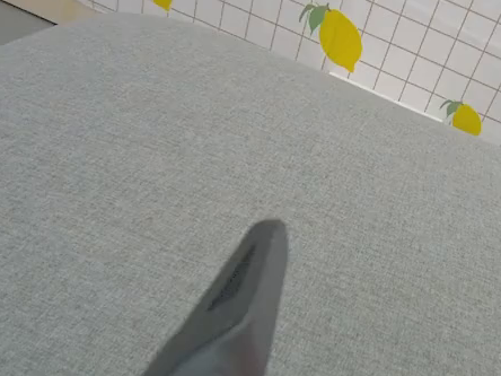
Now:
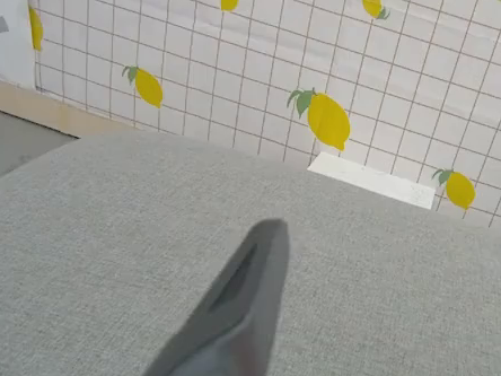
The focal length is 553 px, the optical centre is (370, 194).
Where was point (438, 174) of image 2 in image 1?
[446, 105]
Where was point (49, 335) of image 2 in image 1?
[61, 182]
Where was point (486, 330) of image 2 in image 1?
[492, 229]
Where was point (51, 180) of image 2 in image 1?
[63, 46]
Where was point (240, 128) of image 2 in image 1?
[250, 40]
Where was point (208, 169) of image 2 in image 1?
[222, 55]
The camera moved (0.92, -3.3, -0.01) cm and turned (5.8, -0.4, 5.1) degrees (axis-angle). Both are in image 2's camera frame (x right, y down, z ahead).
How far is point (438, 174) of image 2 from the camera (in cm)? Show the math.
Same point in image 1: (446, 105)
Lens distortion: small
Corrected for the turn = (446, 105) rotated by (-5.8, 0.4, -5.1) degrees = (443, 155)
Disparity in y = 155 − 174 = -19 px
Pixels from centre = 155 − 194 = -39 px
Depth = (focal length × move down − pixels from centre × move ahead) ÷ disparity = (553 × (-3.3) − (-39) × (-0.01)) ÷ (-19) = (-1824.9 − 0.39) ÷ (-19) = -1825.29 ÷ (-19) = 96.1 cm
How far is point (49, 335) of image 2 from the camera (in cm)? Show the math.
Same point in image 1: (61, 182)
Lens distortion: small
Corrected for the turn = (61, 182) rotated by (-5.8, 0.4, -5.1) degrees = (67, 265)
Disparity in y = 265 − 335 = -70 px
Pixels from centre = 265 − 194 = 71 px
Depth = (focal length × move down − pixels from centre × move ahead) ÷ disparity = (553 × (-3.3) − 71 × (-0.01)) ÷ (-70) = (-1824.9 − (-0.71)) ÷ (-70) = -1824.19 ÷ (-70) = 26.1 cm
